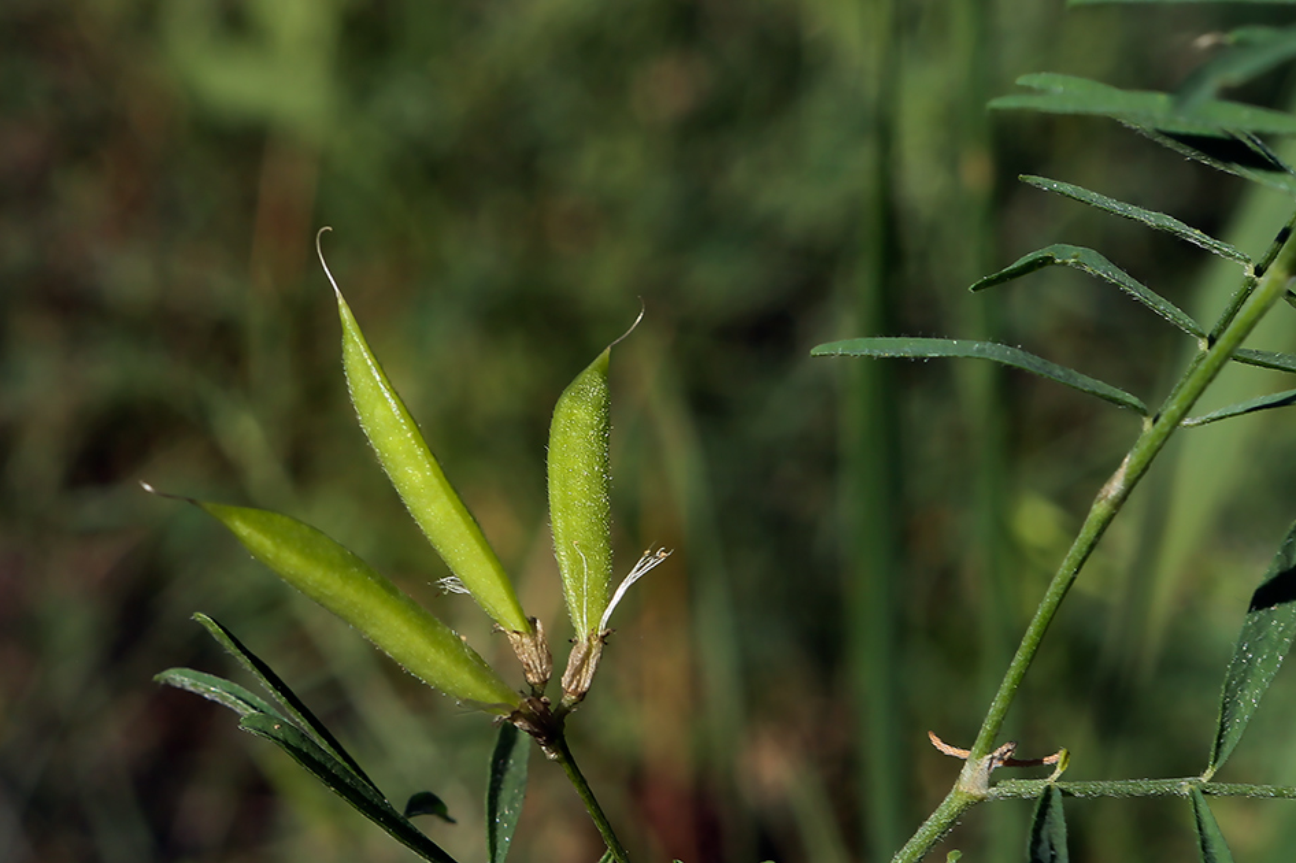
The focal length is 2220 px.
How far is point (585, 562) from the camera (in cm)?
13.3
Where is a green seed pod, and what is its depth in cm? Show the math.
Position in the image: (425, 481)
Opposite edges: (325, 273), (517, 634)
Apparent size = √((517 - 325)² + (634 - 273)²) = 409 px
Physical size ≈ 2.4 cm
Depth = focal length · physical size / apparent size = 2220 · 2.4 / 409 = 13.0 cm
